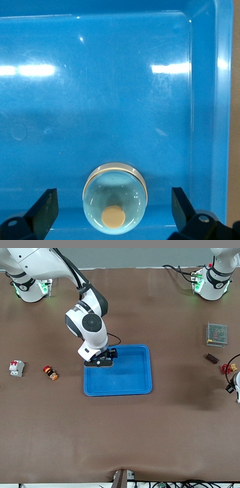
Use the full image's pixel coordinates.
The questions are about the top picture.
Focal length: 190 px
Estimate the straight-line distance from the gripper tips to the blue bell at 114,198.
Approximately 0.8 cm.
